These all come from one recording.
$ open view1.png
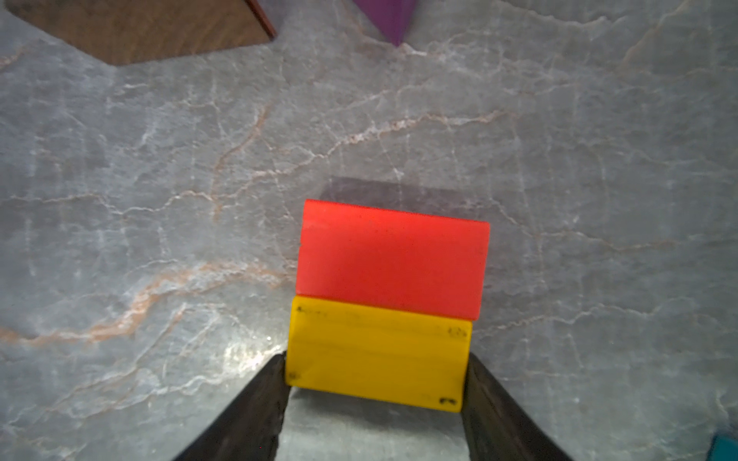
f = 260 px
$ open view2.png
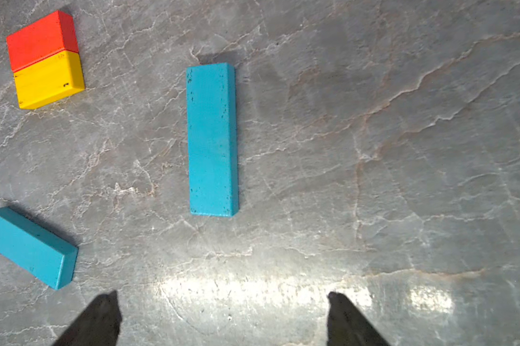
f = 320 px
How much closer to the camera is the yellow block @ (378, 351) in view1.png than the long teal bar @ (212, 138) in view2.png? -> 12.1 centimeters
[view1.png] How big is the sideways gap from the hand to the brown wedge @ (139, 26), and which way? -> 7.6 centimeters to the left
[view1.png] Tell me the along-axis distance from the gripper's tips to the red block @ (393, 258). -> ~0.5 centimeters
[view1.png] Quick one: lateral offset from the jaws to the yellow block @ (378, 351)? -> 0.2 centimeters to the right
